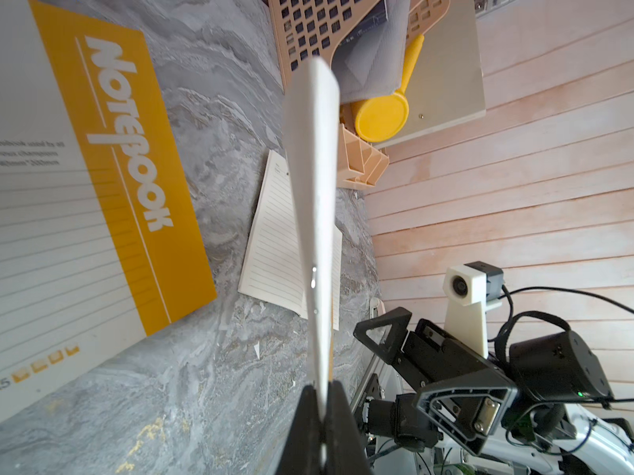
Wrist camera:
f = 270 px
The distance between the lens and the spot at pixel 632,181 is 547 mm.
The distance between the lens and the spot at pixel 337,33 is 413 mm.
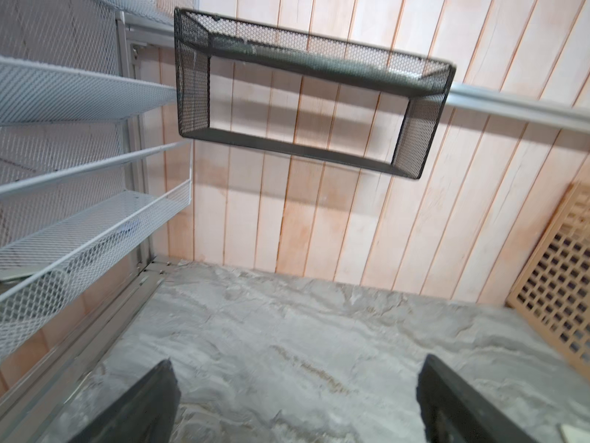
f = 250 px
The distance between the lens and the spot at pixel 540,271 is 503 mm.
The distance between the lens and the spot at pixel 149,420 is 76 mm.
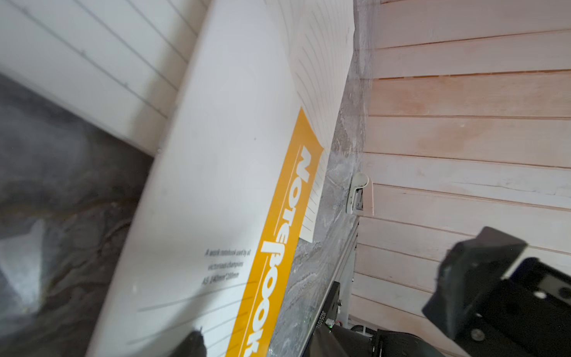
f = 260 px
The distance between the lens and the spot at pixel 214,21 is 73 mm.
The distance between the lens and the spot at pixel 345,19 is 256 mm.
